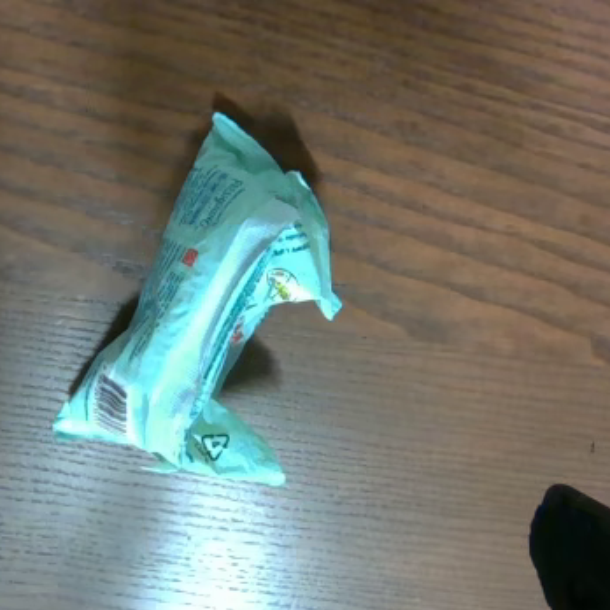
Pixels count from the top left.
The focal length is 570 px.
1. Quick one: is the barcode leftward of the tool tip?
Yep.
2. Estimate how much forward motion is left before the fingertips come level with the green packet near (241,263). Use m.
Approximately 0.087 metres.
3. pointing at the green packet: required horizontal and vertical move
Use m.
Translate 0.005 metres left and 0.012 metres up.
4. Robot self-check: advance 0.1 metres in gripper direction; still short of the barcode?
Nope.
